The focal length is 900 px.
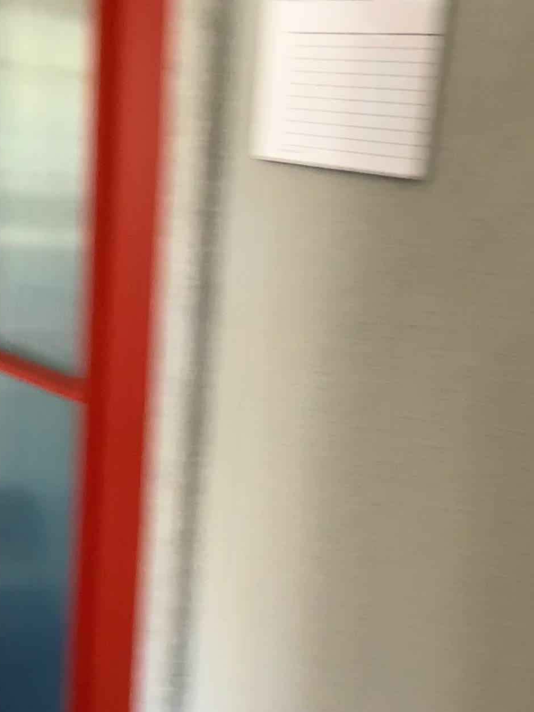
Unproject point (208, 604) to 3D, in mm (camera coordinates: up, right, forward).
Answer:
(-323, -77, 1194)

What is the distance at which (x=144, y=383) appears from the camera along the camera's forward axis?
1278mm

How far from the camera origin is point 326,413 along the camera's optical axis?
103cm

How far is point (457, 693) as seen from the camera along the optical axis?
38.6 inches

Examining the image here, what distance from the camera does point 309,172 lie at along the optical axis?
99 centimetres

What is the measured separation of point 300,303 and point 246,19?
0.33 m

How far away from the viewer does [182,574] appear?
1.20 m

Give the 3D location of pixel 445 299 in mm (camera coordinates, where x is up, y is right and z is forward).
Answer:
(57, 179, 907)

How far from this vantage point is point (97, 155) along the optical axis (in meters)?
1.17

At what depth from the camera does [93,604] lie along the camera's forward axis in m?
1.46

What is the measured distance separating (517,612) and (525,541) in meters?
0.08

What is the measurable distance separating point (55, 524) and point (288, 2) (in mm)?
1004

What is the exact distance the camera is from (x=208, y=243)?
1076 millimetres

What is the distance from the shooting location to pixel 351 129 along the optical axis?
936 millimetres

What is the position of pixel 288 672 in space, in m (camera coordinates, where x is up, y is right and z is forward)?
(-0.39, 0.03, 1.13)

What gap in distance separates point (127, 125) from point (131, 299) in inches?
9.5

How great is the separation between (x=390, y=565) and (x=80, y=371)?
1.90 feet

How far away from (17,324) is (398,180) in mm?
875
